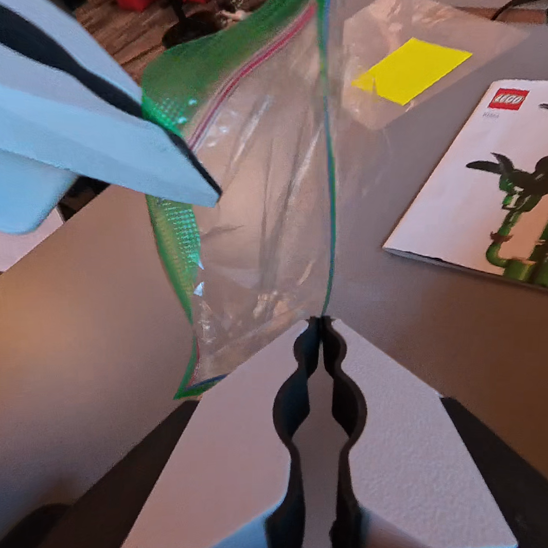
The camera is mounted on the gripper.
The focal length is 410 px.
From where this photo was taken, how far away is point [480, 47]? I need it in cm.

It's about 38.0 centimeters away.

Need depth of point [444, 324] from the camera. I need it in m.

0.215 meters, roughly.

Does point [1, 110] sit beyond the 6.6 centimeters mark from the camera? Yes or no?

Yes

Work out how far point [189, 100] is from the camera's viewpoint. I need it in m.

0.144 meters from the camera.

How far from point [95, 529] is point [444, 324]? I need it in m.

Approximately 0.195 meters.

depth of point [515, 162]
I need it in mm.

Around 271 millimeters.

